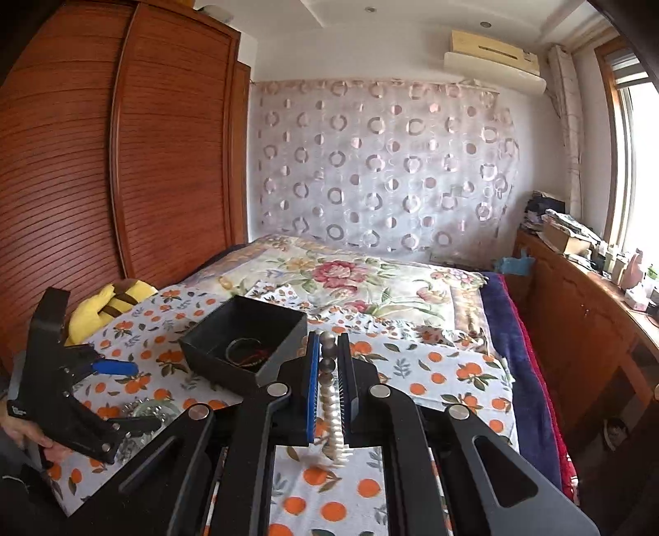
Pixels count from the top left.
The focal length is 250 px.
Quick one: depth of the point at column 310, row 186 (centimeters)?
about 214.8 cm

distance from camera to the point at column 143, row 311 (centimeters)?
about 41.5 cm

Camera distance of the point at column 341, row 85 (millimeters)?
about 1699 mm

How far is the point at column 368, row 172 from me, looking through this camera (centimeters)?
about 195.3 cm

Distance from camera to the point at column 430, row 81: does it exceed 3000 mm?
nope

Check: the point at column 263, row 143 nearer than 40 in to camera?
nope

